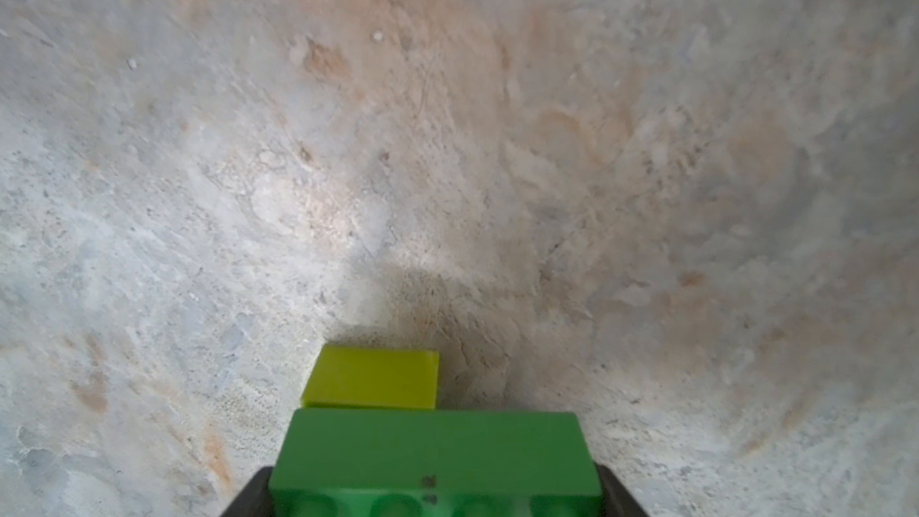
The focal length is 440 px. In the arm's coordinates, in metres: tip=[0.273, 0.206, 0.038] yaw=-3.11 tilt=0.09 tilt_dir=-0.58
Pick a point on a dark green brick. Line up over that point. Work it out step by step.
Dark green brick: pixel (432, 452)
Going straight down, the gripper lands at: (427, 486)
Offset right in the image: about 0.002 m
Offset up in the image: about 0.016 m
Image right, in the arm's axes = (cos(yaw), sin(yaw)) = (cos(-3.11), sin(-3.11)) = (-1.000, -0.032)
Image up, in the arm's axes = (-sin(yaw), cos(yaw)) = (0.032, -1.000)
Move = offset right * image right + offset up * image up = 0.002 * (-1.000, -0.032) + 0.016 * (0.032, -1.000) = (-0.001, -0.016) m
New position = tip + move = (0.273, 0.206) + (-0.001, -0.016) = (0.272, 0.190) m
Length of the move = sqrt((-0.001)^2 + (-0.016)^2) = 0.016 m
Lined up to begin with (within 0.02 m)? 0.016 < 0.02, so yes
